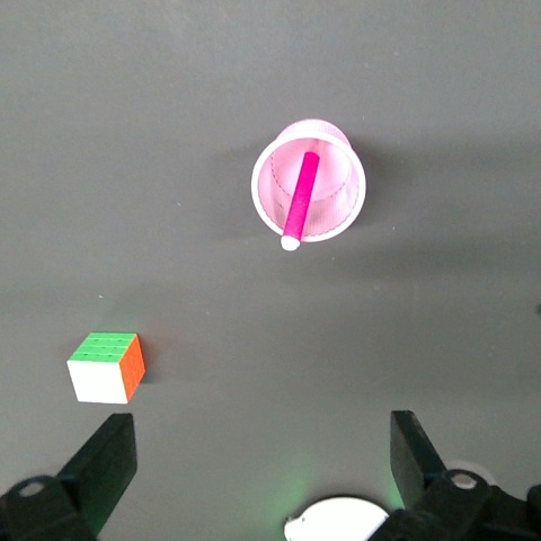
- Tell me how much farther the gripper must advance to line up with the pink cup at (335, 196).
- roughly 0.282 m
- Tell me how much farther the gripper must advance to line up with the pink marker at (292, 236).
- roughly 0.162 m
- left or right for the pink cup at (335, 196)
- right
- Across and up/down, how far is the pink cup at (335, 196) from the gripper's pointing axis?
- right 0.053 m, then up 0.116 m
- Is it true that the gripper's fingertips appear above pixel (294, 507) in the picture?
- yes
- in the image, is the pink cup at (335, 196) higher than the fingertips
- yes
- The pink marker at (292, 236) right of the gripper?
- yes
